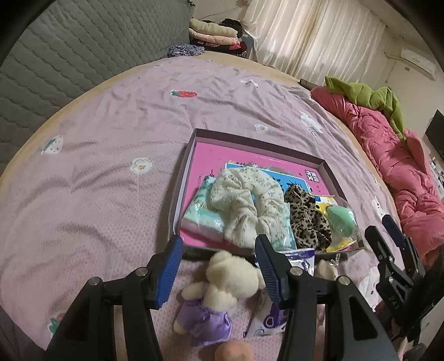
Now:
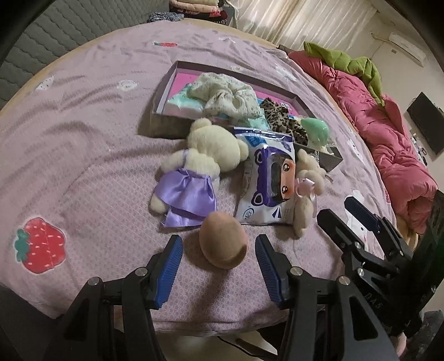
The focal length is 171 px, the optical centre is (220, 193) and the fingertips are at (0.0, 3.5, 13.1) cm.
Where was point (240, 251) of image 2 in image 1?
out of view
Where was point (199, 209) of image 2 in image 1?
[216, 337]
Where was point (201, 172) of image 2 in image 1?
[219, 310]
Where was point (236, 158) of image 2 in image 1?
[254, 290]
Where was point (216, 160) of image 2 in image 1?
[234, 295]
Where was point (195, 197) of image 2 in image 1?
[213, 330]
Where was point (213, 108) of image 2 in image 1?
[233, 241]
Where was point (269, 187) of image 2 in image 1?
[281, 312]
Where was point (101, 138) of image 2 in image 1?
[119, 253]
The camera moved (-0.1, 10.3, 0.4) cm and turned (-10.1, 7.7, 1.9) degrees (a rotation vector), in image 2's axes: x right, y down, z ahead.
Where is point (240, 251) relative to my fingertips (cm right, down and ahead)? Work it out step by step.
Same point in image 1: out of view, so can't triangulate
Depth by eye ~ 12.1 cm
Right of the camera = (x - centre x) * depth / focal length = (240 - 220) * 12.1 / 171 = 1.4 cm
Down from the camera = (y - centre y) * depth / focal length = (251 - 193) * 12.1 / 171 = 4.1 cm
From the fingertips = (right, down, depth) - fingertips = (1.4, 4.1, 12.1) - (0.0, 3.5, 13.1) = (1.4, 0.6, -1.0) cm
Between the fingers? yes
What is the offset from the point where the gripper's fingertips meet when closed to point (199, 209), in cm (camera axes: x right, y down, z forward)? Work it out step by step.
Same point in image 1: (216, 337)
Lens distortion: too large to triangulate
Depth by eye ~ 14.1 cm
Right of the camera = (x - centre x) * depth / focal length = (199 - 220) * 14.1 / 171 = -1.7 cm
Down from the camera = (y - centre y) * depth / focal length = (209 - 193) * 14.1 / 171 = 1.3 cm
From the fingertips = (right, down, depth) - fingertips = (-1.7, 1.3, 14.1) - (0.0, 3.5, 13.1) = (-1.7, -2.2, 1.0) cm
Between the fingers? no
